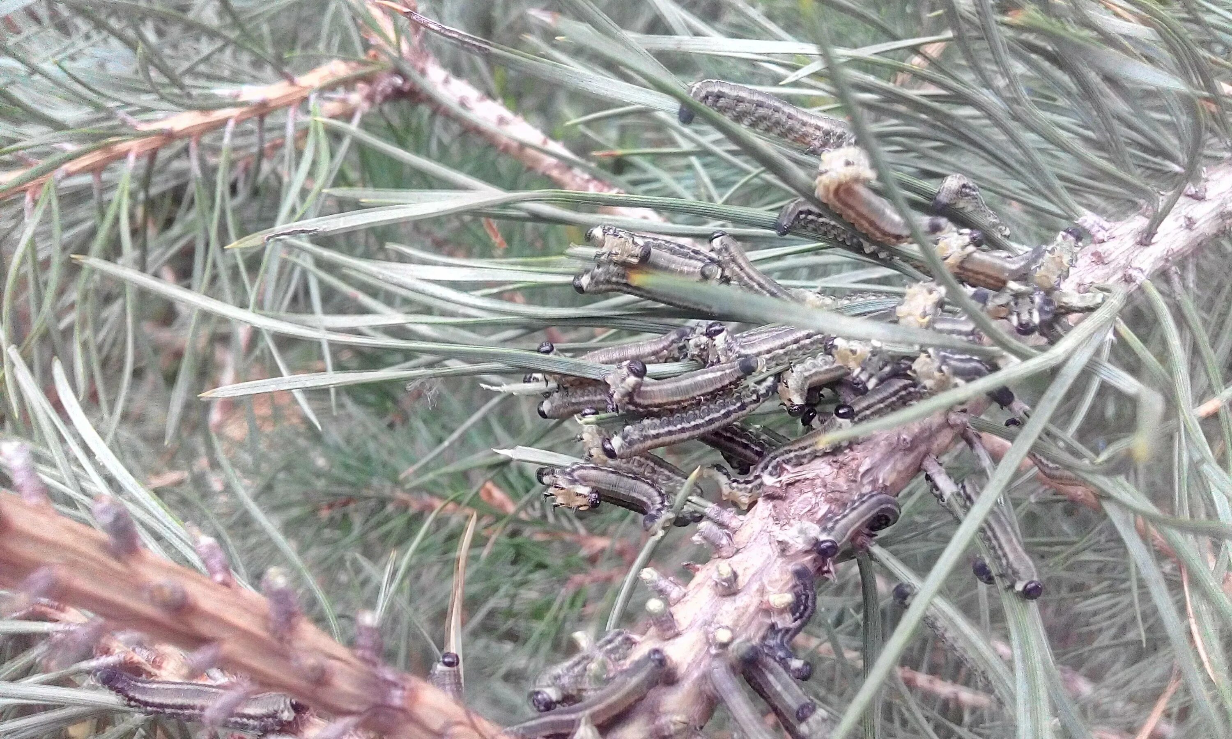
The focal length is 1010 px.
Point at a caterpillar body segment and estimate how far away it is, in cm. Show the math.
Location: (769, 116)
Opposite edges: (689, 90), (854, 141)
Size in pixels = √((854 − 689)² + (141 − 90)²) = 173 px
Actual size ≈ 2.1 cm
Distance from the camera = focal length × actual size ÷ size in pixels = 1010 × 2.1 ÷ 173 = 12.3 cm
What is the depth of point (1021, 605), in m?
0.111
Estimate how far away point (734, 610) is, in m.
0.109
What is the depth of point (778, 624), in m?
0.109
